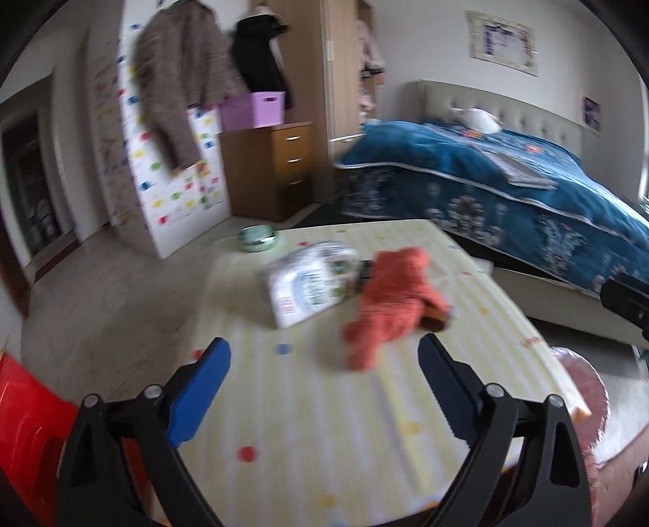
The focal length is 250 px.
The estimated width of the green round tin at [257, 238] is six centimetres.
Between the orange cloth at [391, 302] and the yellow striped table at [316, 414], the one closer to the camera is the yellow striped table.
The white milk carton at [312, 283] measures eleven centimetres across.
